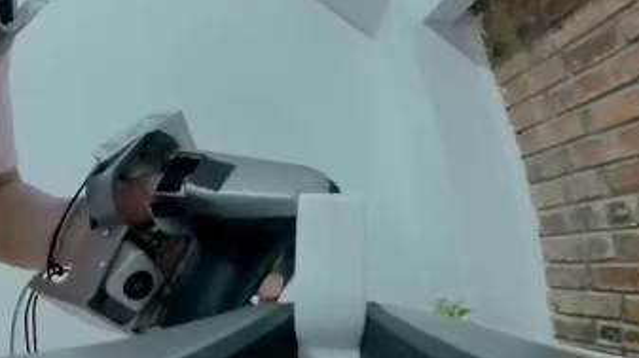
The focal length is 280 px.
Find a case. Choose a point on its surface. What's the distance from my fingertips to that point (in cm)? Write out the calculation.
Where the fingertips would meet: at (308, 301), depth ≈ 10.7 cm
Case: at (332, 268), depth ≈ 9.9 cm
Forward = object depth - fingertip depth = 9.9 - 10.7 = -0.8 cm
Right of the fingertips ≈ 0.9 cm
Down from the fingertips ≈ -1.7 cm
Straight-line distance = √(forward² + right² + down²) = √((-0.8)² + 0.9² + (-1.7)²) = 2.1 cm
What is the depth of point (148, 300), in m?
0.136
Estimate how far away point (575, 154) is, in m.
0.442
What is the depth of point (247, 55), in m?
0.660
